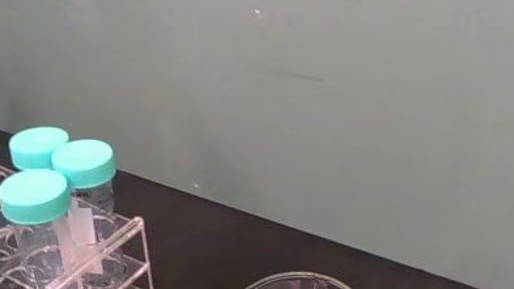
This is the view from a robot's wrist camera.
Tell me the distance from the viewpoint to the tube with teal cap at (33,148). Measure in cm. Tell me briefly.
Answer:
Its depth is about 30.0 cm.
